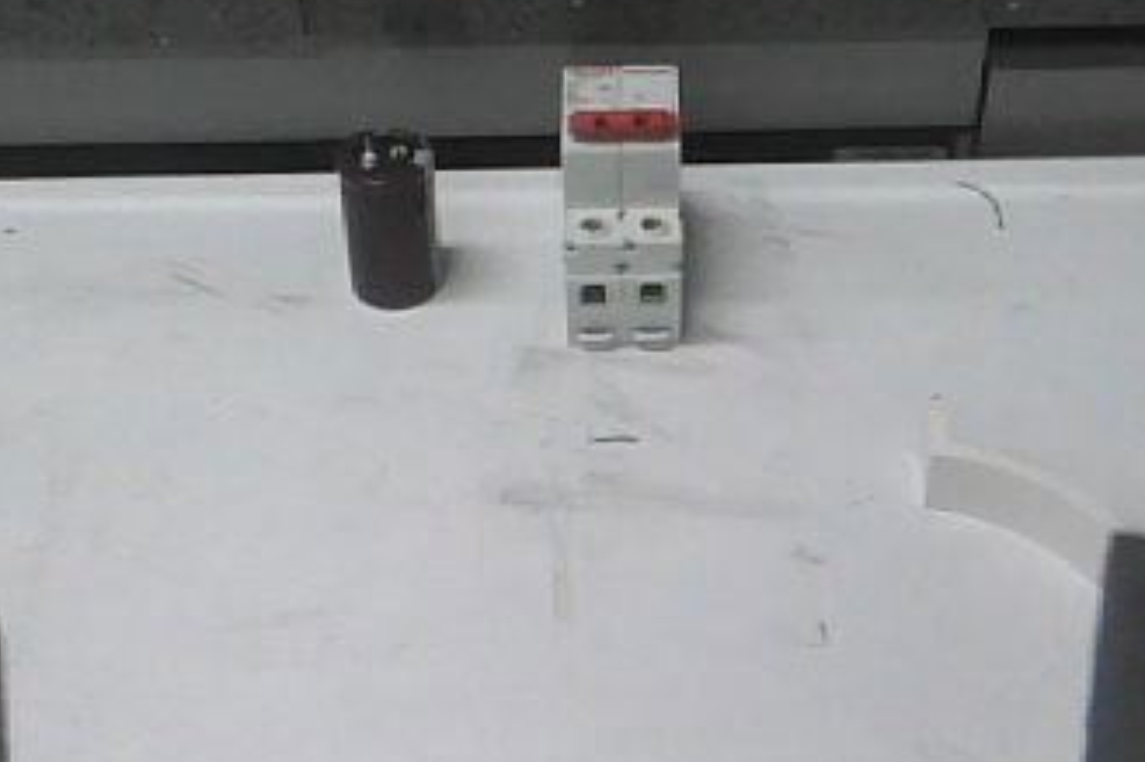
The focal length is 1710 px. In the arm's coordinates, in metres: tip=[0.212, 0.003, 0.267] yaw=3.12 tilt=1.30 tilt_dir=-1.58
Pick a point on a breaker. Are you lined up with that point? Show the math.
Breaker: at (621, 210)
Where the gripper would land, going straight down: below the image
Error right in the image ≈ 0.011 m
Error up in the image ≈ 0.339 m
Image right, in the arm's axes = (cos(yaw), sin(yaw)) = (cos(3.12), sin(3.12)) = (-1.000, 0.022)
Image up, in the arm's axes = (-sin(yaw), cos(yaw)) = (-0.022, -1.000)
Move = error right × image right + error up × image up = 0.011 × (-1.000, 0.022) + 0.339 × (-0.022, -1.000) = (-0.018, -0.339) m
New position = tip + move = (0.212, 0.003) + (-0.018, -0.339) = (0.194, -0.336) m
Length of the move = √((-0.018)² + (-0.339)²) = 0.339 m
Lined up (within 0.02 m)? 0.339 ≥ 0.02, so no
